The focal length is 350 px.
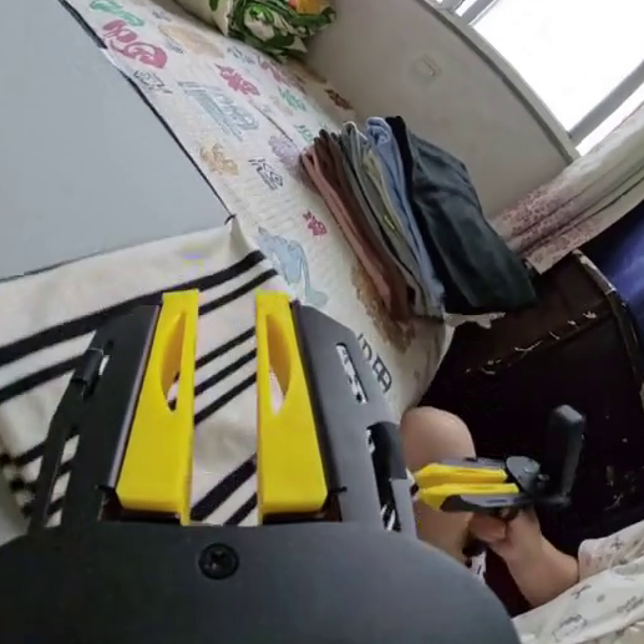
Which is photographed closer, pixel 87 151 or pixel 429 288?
pixel 87 151

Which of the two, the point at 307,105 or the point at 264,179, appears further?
the point at 307,105

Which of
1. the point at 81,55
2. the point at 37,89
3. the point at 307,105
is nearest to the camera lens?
the point at 37,89

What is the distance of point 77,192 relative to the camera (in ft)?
0.89

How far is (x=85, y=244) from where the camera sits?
0.837 feet

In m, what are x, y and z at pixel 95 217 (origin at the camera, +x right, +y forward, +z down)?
(-0.212, 0.274, -0.099)

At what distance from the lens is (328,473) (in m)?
0.07

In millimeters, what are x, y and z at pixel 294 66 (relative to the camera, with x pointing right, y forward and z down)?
(-56, 1244, -1067)

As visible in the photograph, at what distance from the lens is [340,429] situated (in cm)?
8.1

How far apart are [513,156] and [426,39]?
57.7cm

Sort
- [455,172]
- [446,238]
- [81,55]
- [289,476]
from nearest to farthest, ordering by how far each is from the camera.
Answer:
1. [289,476]
2. [81,55]
3. [446,238]
4. [455,172]

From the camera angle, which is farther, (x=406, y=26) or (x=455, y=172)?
(x=406, y=26)

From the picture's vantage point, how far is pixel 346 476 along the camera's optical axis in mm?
71

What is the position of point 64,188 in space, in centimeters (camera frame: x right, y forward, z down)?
(-24.6, 26.0, -13.0)

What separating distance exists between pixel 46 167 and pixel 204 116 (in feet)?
1.19

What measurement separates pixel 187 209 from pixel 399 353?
16.64 inches

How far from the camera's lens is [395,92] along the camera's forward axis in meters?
1.30

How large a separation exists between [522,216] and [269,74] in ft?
3.28

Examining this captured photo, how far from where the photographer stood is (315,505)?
0.07 meters

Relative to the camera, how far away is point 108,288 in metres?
0.25

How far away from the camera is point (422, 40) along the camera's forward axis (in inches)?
45.03

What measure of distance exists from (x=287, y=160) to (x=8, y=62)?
538 millimetres

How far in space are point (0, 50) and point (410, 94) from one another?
4.702 ft
